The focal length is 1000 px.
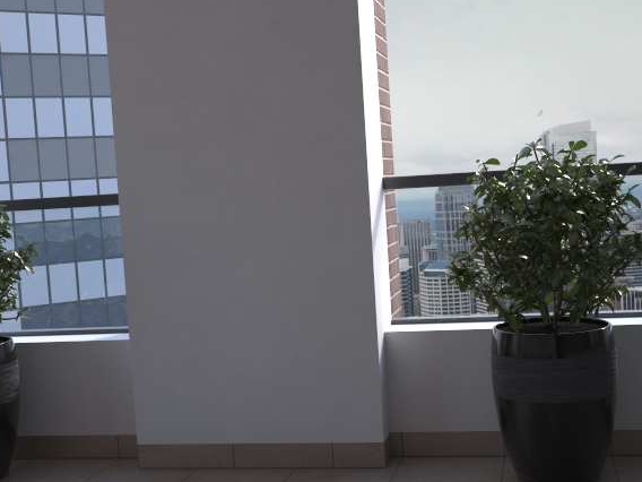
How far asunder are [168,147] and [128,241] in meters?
0.41

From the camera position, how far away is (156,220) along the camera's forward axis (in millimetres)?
3939

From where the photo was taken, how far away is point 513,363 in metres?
3.40

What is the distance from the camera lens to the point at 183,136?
153 inches

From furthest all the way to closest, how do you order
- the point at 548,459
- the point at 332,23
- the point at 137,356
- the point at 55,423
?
the point at 55,423 → the point at 137,356 → the point at 332,23 → the point at 548,459

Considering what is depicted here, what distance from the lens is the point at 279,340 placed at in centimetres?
386

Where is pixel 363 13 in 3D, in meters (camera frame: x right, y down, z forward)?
(0.16, -0.86, 3.80)

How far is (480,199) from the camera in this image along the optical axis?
4.00 meters

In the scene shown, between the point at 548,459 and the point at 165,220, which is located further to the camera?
the point at 165,220

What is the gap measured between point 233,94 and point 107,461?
1610mm

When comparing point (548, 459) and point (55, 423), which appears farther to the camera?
point (55, 423)

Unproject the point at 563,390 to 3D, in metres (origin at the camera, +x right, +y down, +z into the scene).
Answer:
(0.81, 0.50, 3.33)

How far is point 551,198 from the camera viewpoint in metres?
3.15

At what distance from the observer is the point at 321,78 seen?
375 cm

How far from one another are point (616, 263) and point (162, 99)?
71.4 inches

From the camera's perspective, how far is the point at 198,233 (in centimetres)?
391

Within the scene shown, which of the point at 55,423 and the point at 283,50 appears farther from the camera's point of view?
the point at 55,423

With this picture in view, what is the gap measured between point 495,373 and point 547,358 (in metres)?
0.23

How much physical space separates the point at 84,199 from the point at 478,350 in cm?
181

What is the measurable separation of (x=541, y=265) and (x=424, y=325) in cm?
67

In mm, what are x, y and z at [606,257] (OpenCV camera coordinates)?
(971, 56, 3379)

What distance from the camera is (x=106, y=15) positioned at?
3.92 m

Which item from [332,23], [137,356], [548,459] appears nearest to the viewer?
[548,459]
